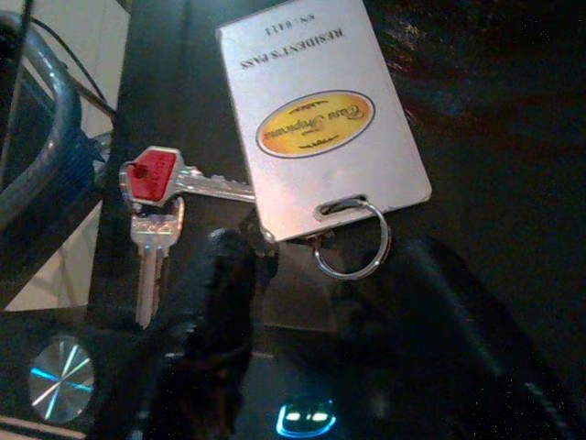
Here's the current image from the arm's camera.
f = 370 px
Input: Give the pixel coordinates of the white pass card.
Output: (320, 117)
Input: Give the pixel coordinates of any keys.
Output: (157, 213)
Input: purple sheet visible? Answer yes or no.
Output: no
